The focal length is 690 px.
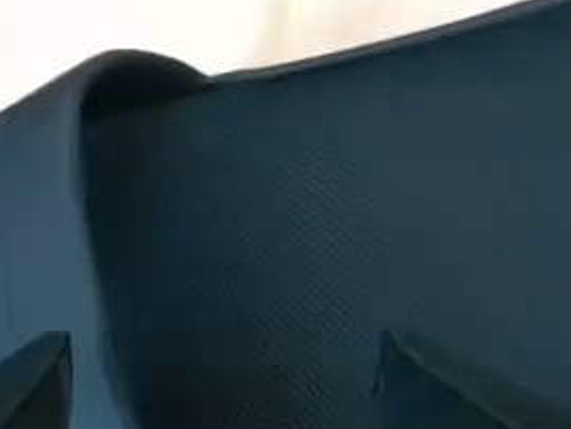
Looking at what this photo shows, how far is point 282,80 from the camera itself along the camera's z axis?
156mm

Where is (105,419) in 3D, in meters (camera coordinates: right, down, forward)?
(-0.033, 0.038, 0.121)

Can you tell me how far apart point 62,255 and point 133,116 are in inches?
1.86

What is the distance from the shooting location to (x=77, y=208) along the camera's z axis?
0.12 meters

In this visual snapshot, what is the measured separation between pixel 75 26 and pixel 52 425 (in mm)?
322

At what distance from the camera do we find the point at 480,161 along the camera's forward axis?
0.15m

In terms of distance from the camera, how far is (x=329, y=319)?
150mm

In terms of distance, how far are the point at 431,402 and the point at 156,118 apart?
0.10 meters

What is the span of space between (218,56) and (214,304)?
0.709 feet

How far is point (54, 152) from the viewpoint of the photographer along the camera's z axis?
0.413 ft

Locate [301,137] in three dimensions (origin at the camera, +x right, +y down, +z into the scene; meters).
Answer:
(0.003, -0.017, 0.154)

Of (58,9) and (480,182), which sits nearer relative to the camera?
(480,182)

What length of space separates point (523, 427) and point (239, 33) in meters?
0.29

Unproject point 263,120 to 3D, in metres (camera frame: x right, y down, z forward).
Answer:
(-0.006, -0.021, 0.156)

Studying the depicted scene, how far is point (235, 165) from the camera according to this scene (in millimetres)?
156

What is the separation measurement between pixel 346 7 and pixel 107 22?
0.13 m

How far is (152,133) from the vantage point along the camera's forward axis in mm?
159

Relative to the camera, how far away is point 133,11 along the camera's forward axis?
35.9 centimetres

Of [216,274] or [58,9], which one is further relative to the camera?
[58,9]

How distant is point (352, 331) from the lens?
149 millimetres

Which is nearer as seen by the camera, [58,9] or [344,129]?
[344,129]
